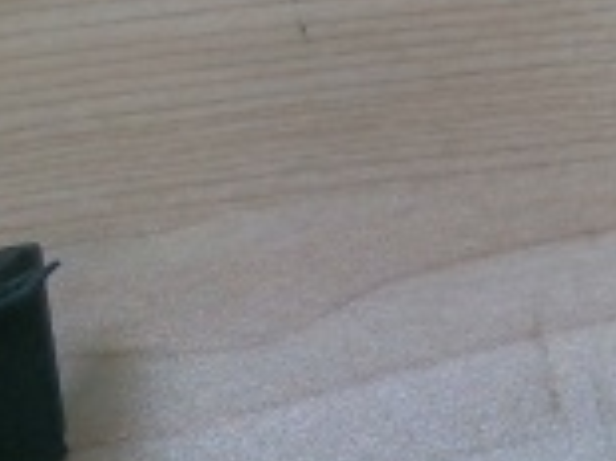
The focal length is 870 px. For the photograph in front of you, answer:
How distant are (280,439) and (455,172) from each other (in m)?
0.04

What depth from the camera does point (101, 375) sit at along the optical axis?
10.2 cm

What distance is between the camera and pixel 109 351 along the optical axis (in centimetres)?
10.3

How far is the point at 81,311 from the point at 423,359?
0.134ft

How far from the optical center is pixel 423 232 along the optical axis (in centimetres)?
10.6

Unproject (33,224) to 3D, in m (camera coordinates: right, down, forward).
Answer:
(-0.034, -0.001, 0.111)

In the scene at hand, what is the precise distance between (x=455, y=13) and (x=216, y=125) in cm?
3.7

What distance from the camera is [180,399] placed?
100 mm

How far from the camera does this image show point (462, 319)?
3.96 inches

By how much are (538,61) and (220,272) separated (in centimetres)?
5.1

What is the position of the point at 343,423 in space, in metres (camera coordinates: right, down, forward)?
(0.004, 0.022, 0.096)

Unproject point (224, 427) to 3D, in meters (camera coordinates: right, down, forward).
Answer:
(-0.009, 0.022, 0.098)

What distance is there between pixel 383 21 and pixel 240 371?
0.174 feet

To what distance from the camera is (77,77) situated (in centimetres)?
12.1

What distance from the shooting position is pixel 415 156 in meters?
0.11

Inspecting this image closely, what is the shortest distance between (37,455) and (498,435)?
0.156 feet

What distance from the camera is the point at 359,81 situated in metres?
0.12

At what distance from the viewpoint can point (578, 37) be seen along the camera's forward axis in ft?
0.38
